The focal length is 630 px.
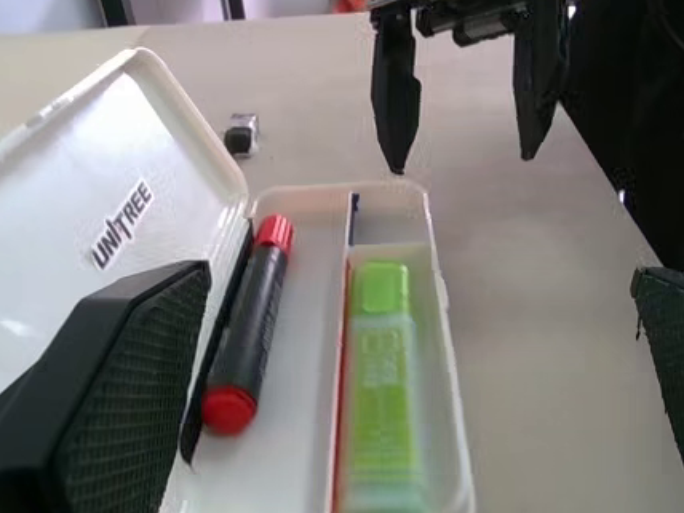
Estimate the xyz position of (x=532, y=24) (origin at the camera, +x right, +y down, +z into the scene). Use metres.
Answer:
(0.079, -0.096, 0.253)

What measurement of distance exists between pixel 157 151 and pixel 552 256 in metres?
0.17

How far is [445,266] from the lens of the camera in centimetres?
26.1

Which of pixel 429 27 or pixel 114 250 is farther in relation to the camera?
pixel 429 27

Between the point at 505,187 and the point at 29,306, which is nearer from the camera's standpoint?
the point at 29,306

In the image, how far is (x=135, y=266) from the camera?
0.680 feet

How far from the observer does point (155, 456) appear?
81 mm

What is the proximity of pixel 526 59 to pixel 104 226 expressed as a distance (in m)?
0.18

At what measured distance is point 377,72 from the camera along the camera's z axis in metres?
0.29

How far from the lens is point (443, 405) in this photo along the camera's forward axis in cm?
19.2

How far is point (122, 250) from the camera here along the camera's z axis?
20.5 cm

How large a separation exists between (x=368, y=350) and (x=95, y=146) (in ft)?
0.37

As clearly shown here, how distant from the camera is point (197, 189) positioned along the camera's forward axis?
0.26m

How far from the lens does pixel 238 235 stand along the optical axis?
26.4 centimetres

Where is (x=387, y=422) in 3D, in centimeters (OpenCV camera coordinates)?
(1.3, 4.7, 17.7)

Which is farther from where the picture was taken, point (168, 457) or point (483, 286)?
point (483, 286)

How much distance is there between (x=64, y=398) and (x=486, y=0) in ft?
0.83

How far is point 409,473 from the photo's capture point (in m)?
0.16

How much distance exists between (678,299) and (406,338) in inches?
4.97

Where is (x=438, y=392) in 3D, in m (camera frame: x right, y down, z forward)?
(0.031, 0.043, 0.197)

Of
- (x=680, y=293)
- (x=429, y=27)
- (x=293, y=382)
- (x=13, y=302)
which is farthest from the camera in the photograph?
(x=429, y=27)

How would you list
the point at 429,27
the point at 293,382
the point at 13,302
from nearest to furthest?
the point at 13,302
the point at 293,382
the point at 429,27

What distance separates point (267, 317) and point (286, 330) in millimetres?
16
